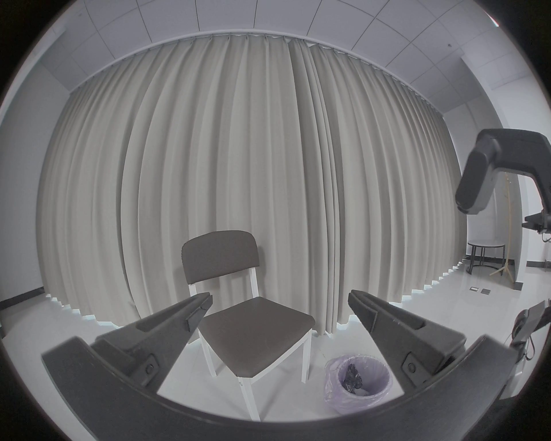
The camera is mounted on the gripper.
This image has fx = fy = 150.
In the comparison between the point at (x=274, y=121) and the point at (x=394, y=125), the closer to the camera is the point at (x=274, y=121).
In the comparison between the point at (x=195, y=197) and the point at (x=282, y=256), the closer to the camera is the point at (x=195, y=197).
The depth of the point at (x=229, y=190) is 82.4 cm.
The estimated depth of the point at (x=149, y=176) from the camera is 75.2 cm.
